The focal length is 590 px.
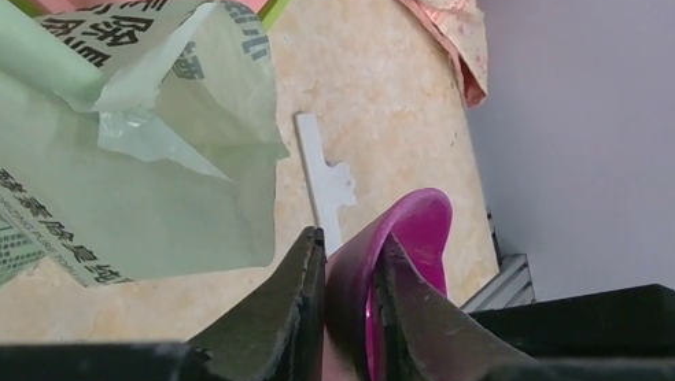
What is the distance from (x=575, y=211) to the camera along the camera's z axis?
83.3 centimetres

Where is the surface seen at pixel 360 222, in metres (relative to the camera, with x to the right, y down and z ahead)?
(0.024, 0.033, 0.621)

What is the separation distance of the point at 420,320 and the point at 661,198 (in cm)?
78.2

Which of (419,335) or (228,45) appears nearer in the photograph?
(419,335)

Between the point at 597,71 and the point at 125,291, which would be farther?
the point at 597,71

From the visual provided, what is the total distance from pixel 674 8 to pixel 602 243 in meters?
0.32

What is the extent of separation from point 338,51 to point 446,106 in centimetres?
21.3

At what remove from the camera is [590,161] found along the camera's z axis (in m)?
0.80

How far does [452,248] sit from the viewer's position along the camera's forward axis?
75.2 cm

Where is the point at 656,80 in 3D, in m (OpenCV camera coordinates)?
(0.397, -0.137, 0.720)

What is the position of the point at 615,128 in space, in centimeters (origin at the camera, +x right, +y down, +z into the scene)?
(36.6, -8.2, 76.7)

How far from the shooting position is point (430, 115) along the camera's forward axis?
745 mm

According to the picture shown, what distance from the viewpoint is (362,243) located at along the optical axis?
0.426ft

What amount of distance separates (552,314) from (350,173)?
377 mm

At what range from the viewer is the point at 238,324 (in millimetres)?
88

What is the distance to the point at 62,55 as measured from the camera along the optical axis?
0.17 metres

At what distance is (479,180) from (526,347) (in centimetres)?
60.8

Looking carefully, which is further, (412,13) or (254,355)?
(412,13)

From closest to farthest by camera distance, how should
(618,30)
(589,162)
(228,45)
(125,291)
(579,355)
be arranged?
(579,355), (228,45), (125,291), (618,30), (589,162)

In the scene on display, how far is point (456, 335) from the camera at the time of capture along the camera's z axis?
83 millimetres

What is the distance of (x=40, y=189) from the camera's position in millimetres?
196

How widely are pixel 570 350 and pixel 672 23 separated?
2.023 ft

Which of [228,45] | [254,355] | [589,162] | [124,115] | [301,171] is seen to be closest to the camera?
[254,355]
